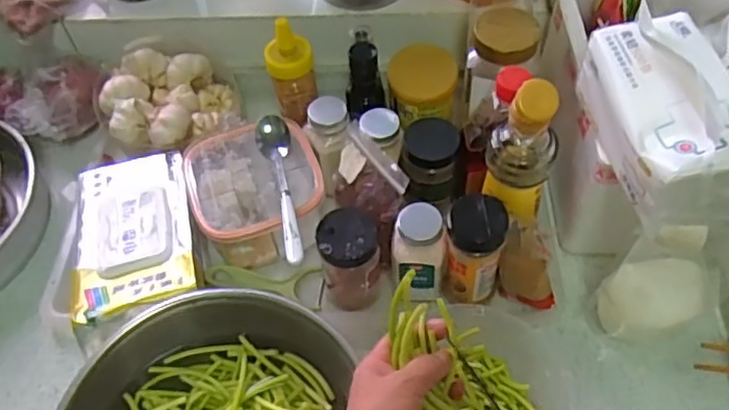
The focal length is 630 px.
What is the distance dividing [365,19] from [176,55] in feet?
0.765

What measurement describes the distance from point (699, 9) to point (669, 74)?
0.122m

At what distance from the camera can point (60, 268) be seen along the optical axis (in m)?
0.677

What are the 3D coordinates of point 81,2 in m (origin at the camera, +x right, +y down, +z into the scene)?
(-0.349, -0.250, 0.778)

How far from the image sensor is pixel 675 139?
0.479 metres

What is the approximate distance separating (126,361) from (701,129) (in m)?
0.487

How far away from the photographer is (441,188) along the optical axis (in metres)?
0.683

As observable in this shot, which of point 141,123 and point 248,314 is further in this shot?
point 141,123

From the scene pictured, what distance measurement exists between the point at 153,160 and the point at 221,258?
133 mm

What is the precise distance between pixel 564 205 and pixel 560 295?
104 millimetres

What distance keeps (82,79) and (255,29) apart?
22.5cm

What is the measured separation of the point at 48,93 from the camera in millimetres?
740

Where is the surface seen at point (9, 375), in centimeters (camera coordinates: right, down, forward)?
(-36.1, 17.3, 64.1)

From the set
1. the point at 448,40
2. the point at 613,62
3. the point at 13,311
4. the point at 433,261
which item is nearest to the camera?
the point at 613,62

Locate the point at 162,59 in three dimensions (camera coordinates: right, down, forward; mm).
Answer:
(-246, -177, 768)

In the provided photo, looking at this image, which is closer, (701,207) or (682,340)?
(701,207)

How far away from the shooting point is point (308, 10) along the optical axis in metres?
0.831

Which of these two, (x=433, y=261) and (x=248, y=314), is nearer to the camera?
(x=248, y=314)

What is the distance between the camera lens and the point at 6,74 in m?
0.770

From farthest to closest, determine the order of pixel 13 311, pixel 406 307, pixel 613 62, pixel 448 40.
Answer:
pixel 448 40 → pixel 13 311 → pixel 613 62 → pixel 406 307

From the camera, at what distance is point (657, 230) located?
1.648 feet

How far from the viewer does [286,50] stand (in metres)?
0.672

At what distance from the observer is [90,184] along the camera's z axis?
0.677 metres
